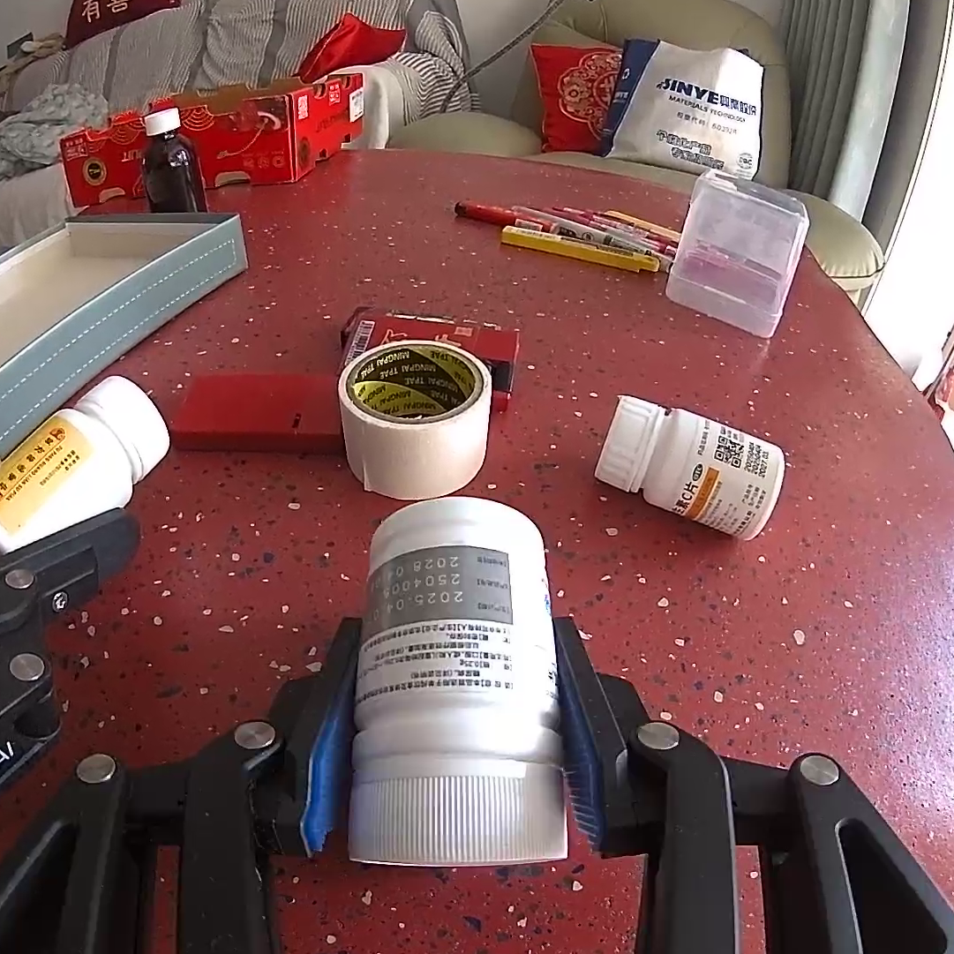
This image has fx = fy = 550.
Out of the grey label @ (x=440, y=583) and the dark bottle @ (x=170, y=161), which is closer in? The grey label.
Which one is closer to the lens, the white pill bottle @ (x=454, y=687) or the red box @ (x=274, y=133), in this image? The white pill bottle.
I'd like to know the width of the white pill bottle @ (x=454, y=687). Around 3.5 cm.
